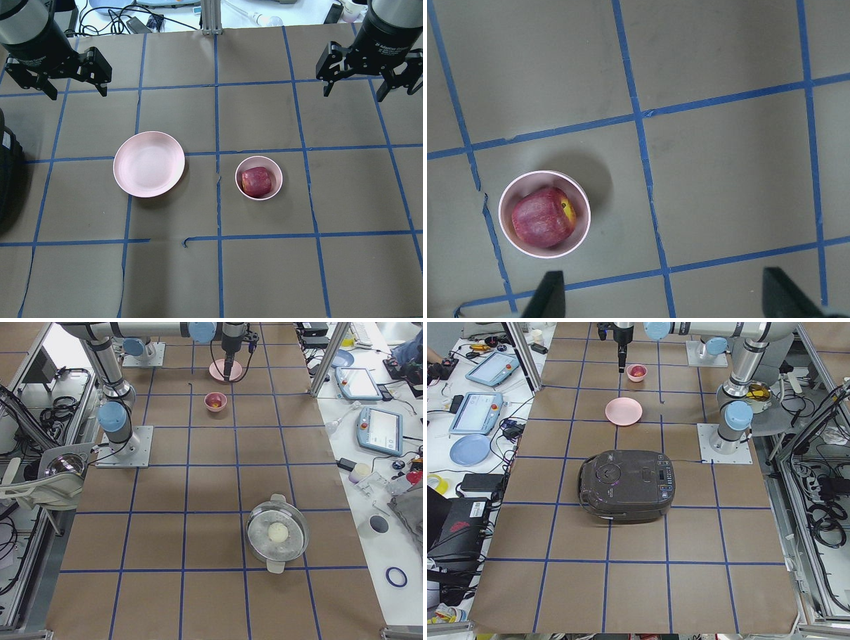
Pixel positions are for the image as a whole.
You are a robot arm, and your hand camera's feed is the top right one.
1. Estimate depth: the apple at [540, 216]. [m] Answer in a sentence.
The image puts the apple at [540, 216] at a depth of 0.424 m.
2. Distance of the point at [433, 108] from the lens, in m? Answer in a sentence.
Along the camera's viewing axis, the point at [433, 108] is 0.450 m out.
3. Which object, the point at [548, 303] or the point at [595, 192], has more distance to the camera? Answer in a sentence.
Of the point at [548, 303] and the point at [595, 192], the one with the larger depth is the point at [595, 192].
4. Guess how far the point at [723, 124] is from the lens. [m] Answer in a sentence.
The point at [723, 124] appears at a camera distance of 0.454 m.
